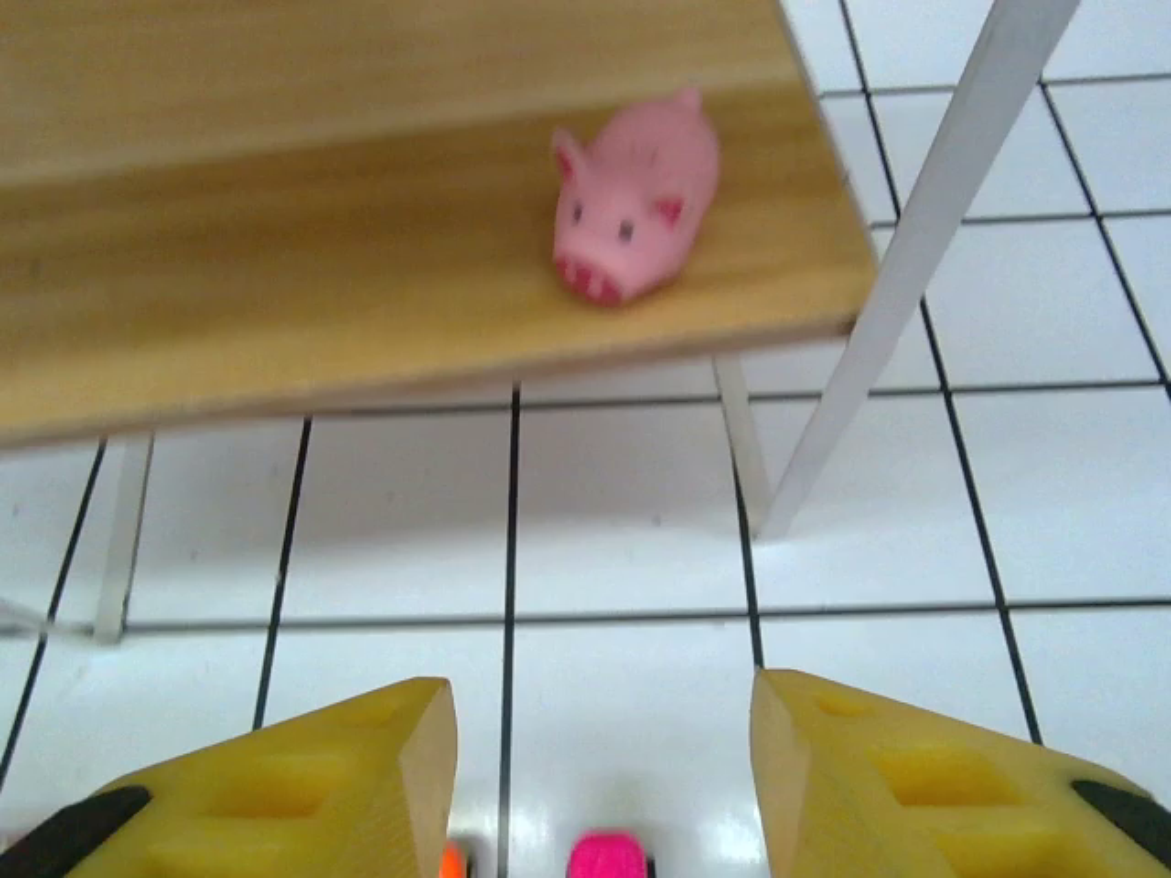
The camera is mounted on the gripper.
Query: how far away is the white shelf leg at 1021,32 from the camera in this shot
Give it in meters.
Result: 0.098 m
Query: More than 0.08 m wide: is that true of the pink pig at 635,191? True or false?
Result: false
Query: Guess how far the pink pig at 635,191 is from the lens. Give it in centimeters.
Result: 14.7 cm
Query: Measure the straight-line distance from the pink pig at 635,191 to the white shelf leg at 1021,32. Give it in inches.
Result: 2.8 in
